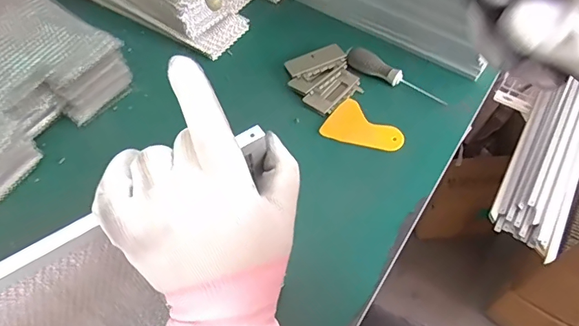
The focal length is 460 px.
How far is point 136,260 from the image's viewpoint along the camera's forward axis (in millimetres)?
259

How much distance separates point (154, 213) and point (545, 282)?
3.091 ft

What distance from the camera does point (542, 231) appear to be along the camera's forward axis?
2.297ft

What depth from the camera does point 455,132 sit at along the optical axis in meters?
0.614

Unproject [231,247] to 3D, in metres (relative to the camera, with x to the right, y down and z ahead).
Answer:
(-0.033, 0.048, 0.258)

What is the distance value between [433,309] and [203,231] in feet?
3.727

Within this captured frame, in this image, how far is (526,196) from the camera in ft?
2.366

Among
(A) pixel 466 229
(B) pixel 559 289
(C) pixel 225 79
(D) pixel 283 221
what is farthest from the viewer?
(A) pixel 466 229

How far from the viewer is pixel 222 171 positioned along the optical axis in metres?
0.250

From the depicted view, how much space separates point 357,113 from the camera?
61.6cm

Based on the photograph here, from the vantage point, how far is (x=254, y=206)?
26.2 centimetres

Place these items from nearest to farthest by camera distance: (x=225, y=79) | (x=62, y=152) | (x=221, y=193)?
1. (x=221, y=193)
2. (x=62, y=152)
3. (x=225, y=79)

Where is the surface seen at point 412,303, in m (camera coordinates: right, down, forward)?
(0.340, 0.388, 1.259)

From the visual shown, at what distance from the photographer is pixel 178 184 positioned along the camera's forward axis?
9.68 inches

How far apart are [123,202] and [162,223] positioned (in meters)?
0.024

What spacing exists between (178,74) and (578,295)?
969 mm

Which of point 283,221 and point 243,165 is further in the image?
point 283,221

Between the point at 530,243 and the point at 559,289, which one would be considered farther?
the point at 559,289

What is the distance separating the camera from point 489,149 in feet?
4.035

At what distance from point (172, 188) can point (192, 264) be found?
44 mm

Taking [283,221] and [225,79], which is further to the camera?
[225,79]

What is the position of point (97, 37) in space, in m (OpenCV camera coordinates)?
(-0.244, -0.160, 0.579)

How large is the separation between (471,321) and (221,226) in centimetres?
113.5
